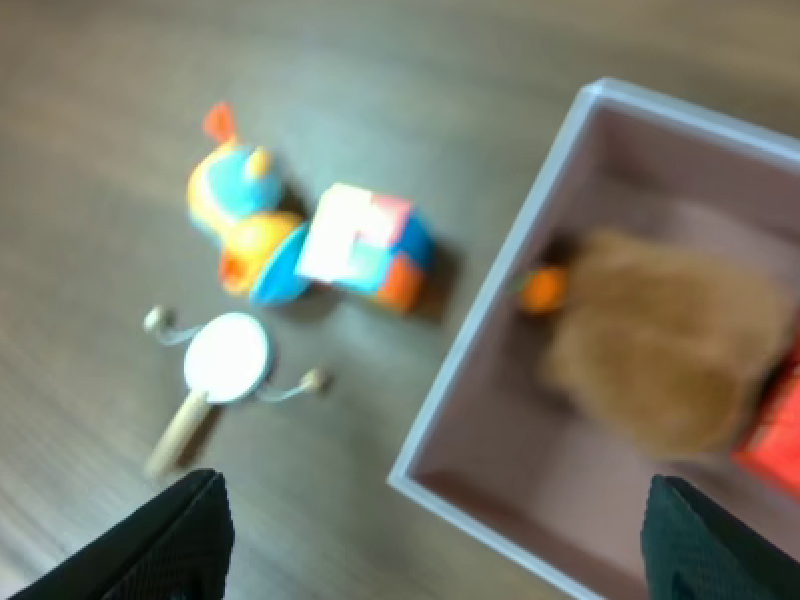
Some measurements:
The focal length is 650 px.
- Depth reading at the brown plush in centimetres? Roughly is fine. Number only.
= 26
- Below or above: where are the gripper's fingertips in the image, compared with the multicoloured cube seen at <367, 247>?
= below
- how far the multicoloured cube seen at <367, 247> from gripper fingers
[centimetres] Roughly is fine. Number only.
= 25
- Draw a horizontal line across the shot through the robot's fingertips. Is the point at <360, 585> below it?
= yes
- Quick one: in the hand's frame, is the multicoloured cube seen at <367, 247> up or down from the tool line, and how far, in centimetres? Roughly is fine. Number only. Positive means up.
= -6
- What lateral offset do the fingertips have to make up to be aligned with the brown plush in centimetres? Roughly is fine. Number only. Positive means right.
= +10
